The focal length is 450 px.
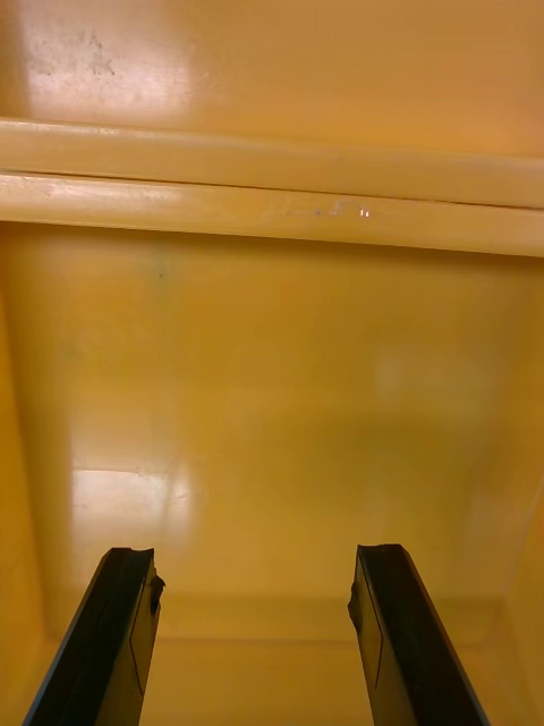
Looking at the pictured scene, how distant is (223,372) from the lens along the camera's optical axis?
0.233m

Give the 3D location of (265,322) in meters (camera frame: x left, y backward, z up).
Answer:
(-0.002, -0.225, 0.015)

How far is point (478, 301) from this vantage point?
0.223m

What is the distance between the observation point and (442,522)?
0.269 metres

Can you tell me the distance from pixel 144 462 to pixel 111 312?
87 mm

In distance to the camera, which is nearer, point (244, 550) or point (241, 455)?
point (241, 455)

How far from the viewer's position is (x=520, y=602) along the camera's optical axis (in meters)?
0.275

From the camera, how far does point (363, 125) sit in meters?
0.195

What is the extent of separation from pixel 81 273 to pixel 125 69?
3.59 inches

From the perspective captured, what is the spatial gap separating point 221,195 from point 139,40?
96mm

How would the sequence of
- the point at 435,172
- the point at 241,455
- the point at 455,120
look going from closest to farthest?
the point at 435,172 < the point at 455,120 < the point at 241,455

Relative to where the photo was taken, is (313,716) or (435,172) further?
(313,716)

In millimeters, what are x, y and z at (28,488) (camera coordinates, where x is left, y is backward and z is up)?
(134, -255, -79)

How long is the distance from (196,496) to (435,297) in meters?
0.171

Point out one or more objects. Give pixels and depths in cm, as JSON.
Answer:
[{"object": "yellow bin", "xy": [273, 373], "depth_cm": 23.4}]

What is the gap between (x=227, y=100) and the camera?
191 mm

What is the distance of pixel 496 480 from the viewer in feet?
0.850

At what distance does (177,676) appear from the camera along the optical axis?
0.909 ft
